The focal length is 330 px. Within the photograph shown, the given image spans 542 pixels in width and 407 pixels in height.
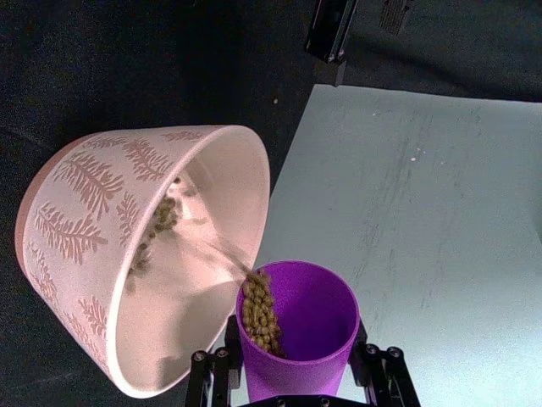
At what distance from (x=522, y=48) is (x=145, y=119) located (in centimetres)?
76.4

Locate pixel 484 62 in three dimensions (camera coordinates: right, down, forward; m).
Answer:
(0.438, -0.289, 0.675)

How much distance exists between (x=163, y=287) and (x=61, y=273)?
95mm

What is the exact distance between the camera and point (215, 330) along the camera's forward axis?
0.683 feet

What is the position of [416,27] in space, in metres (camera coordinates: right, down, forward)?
(0.311, -0.376, 0.705)

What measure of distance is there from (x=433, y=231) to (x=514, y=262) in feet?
0.514

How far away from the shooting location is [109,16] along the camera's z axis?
0.168m

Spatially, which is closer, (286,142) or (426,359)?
(286,142)

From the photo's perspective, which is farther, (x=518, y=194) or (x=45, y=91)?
(x=518, y=194)

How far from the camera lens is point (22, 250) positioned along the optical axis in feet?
0.492

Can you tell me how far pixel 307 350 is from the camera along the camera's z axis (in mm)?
166

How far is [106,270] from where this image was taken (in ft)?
0.373

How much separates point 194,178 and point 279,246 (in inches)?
22.19

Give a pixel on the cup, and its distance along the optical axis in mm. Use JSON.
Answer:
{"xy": [296, 335], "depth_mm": 167}

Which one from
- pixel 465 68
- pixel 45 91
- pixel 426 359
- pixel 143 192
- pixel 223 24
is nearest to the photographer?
pixel 143 192

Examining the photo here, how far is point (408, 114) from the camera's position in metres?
0.786

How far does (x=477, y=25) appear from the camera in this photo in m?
0.658

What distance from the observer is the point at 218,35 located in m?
0.257
